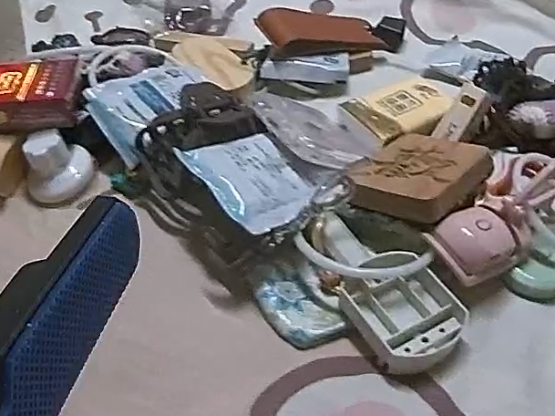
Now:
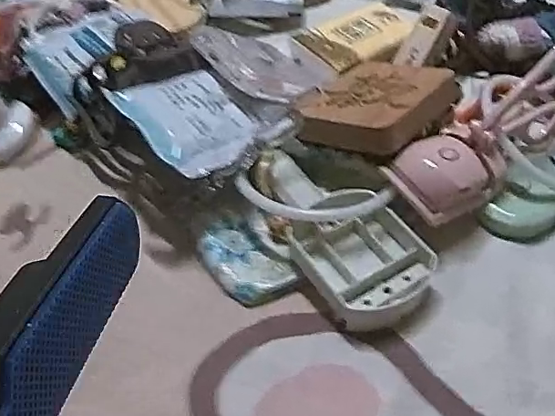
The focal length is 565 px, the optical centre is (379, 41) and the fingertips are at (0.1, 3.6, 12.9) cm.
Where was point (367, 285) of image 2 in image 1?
[408, 335]
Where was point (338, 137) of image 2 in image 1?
[386, 204]
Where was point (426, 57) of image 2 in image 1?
[463, 132]
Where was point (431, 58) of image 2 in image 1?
[467, 133]
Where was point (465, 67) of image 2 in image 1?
[496, 142]
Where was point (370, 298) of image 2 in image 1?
[409, 347]
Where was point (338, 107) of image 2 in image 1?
[386, 177]
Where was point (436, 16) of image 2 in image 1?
[474, 96]
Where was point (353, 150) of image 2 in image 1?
[398, 217]
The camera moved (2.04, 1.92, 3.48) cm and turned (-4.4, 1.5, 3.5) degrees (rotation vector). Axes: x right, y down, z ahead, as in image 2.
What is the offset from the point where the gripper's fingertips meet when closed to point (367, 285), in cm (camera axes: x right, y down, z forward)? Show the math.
Same point in image 1: (408, 335)
Lens distortion: too large to triangulate
Estimated depth ≈ 21.6 cm
Right of the camera ≈ -0.5 cm
Down from the camera ≈ 10.0 cm
From the fingertips = (right, down, depth) - fingertips = (-0.5, 10.0, 21.6) - (0.1, 3.6, 12.9) = (-0.6, 6.4, 8.7) cm
Would the fingertips close on that exact spot? no
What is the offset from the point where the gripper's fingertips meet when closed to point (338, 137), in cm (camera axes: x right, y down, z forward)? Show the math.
Same point in image 1: (386, 204)
Lens distortion: small
Without the rotation = (386, 204) rotated by (4.4, -1.5, -3.5) degrees = (380, 158)
Disparity in x = 380 - 338 = 42 px
Pixels from centre = 380 - 379 = 1 px
Depth = (focal length * move right - pixels from centre * move ahead) / disparity = (565 * 2.04 - 1 * 3.48) / 42 = (1152.6 - 3.48) / 42 = 1149.12 / 42 = 27.4 cm
Right of the camera = (x - centre x) * depth / focal length = (338 - 379) * 27.4 / 565 = -2.0 cm
Down from the camera = (y - centre y) * depth / focal length = (137 - 41) * 27.4 / 565 = 4.7 cm
From the fingertips = (right, down, depth) - fingertips = (-2.0, 4.7, 27.4) - (0.1, 3.6, 12.9) = (-2.1, 1.1, 14.5) cm
Would the fingertips close on that exact spot? no
